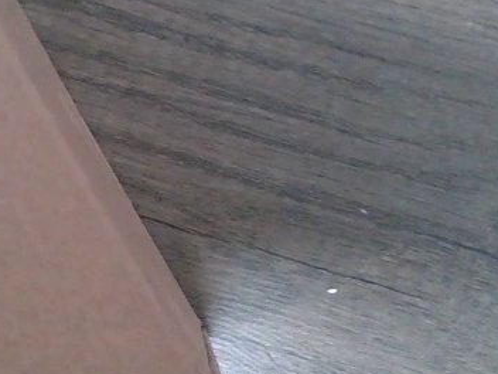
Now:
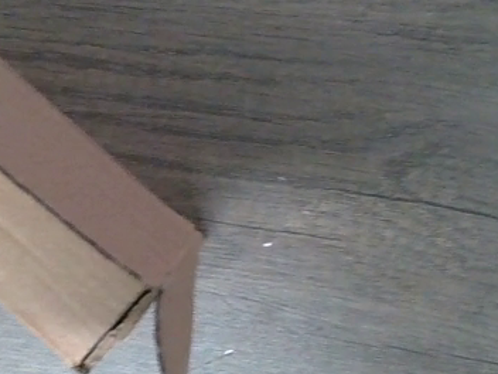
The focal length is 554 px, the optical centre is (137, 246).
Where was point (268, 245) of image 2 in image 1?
[332, 292]
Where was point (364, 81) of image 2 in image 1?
[486, 104]
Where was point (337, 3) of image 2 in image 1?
[470, 0]
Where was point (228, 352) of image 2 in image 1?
out of view
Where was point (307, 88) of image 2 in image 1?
[414, 102]
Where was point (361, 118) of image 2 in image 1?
[475, 150]
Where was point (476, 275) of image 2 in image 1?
out of view
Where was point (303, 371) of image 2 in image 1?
out of view
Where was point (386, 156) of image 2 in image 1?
out of view
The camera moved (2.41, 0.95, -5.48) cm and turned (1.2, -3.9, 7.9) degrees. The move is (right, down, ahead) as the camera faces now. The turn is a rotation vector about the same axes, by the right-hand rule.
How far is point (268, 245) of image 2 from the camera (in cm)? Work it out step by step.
In image 1: (332, 292)
Lens distortion: small
Corrected for the turn = (332, 292) rotated by (-1.2, 3.9, -7.9) degrees = (381, 274)
Parallax in x = 381 - 268 = 113 px
Pixels from centre = 381 - 137 = 244 px
Depth = (focal length × move right - pixels from centre × move ahead) / parallax = (554 × 2.41 - 244 × (-5.48)) / 113 = (1335.14 - (-1337.12)) / 113 = 2672.26 / 113 = 23.6 cm
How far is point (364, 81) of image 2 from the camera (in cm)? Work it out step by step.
In image 1: (486, 104)
Lens distortion: too large to triangulate
Depth ≈ 22.2 cm
